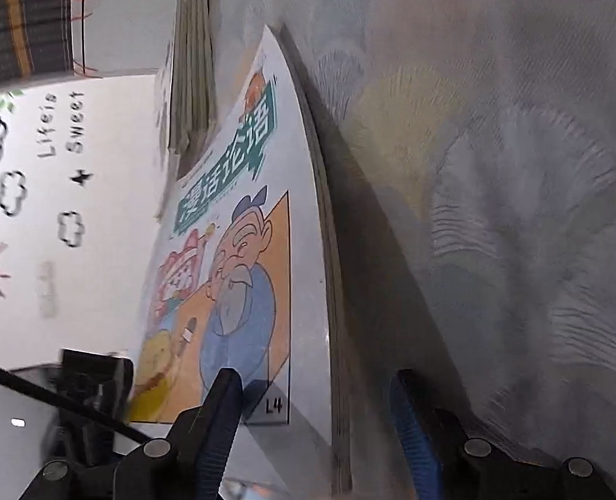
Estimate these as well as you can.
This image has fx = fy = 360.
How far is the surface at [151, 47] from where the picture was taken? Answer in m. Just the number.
0.488
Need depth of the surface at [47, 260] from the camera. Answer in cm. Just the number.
126.1
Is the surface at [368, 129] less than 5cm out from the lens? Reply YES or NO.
NO
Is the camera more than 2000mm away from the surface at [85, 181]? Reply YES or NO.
NO
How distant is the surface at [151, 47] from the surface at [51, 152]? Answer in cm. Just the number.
130.1
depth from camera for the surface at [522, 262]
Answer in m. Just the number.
0.061
